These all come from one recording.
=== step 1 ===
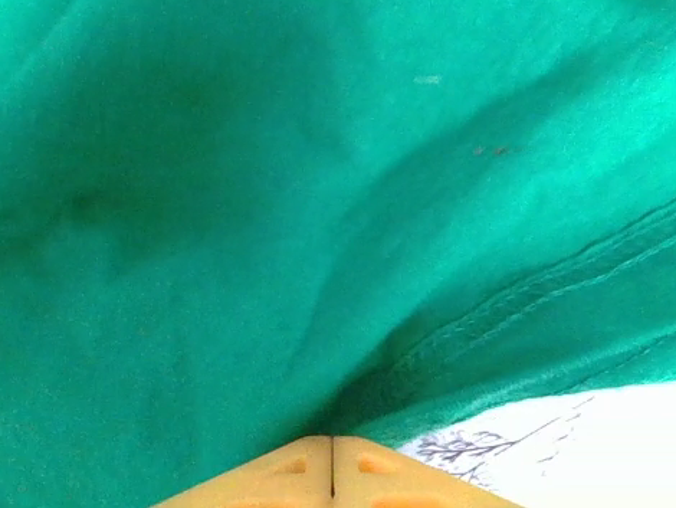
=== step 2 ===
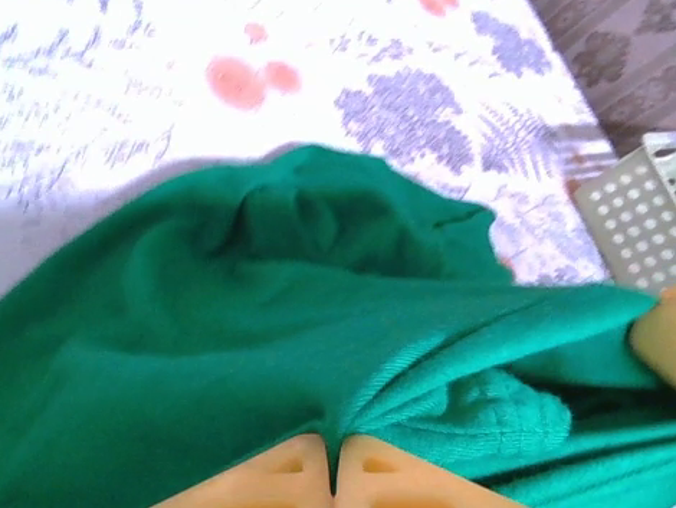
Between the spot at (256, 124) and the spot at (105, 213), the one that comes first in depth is the spot at (105, 213).
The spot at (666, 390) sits 175mm from the camera.
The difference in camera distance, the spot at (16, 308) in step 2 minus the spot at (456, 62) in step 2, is -307mm.
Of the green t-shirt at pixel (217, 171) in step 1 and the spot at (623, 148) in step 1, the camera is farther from the green t-shirt at pixel (217, 171) in step 1.
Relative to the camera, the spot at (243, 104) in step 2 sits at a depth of 353mm.
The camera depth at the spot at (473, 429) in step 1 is 116mm.
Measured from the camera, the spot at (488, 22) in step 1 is 110mm away.
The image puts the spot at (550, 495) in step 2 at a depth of 138mm.
